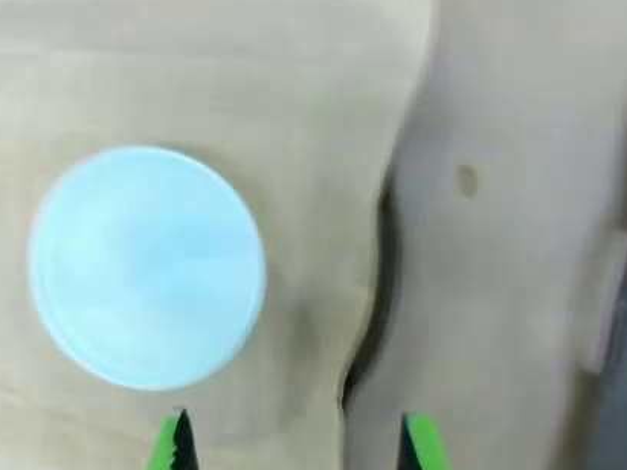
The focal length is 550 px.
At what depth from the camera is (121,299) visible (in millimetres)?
248

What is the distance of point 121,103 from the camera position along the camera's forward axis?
0.287 metres

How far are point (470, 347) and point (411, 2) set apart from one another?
0.186 metres

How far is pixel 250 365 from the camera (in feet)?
0.971

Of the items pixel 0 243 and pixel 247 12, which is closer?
pixel 247 12

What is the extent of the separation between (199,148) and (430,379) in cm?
17.9

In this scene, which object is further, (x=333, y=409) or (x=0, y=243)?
(x=0, y=243)

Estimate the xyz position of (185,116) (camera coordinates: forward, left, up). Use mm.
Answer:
(285, 67, 64)

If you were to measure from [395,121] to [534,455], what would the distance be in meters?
0.213

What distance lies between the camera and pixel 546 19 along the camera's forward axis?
0.273 m

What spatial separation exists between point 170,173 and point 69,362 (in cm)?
14.7

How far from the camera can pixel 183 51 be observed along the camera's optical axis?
10.94 inches

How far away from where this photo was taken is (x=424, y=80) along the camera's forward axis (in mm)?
282

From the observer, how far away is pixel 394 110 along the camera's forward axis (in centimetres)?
25.8

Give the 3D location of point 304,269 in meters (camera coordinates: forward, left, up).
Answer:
(0.287, 0.005, -0.018)

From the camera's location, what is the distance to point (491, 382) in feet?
0.976

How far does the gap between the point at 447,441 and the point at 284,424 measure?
0.319 ft

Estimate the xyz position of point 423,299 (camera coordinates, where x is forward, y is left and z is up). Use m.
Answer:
(0.295, -0.060, -0.034)

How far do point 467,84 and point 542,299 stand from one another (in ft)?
0.406

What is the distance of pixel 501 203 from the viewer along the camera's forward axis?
28.7 cm
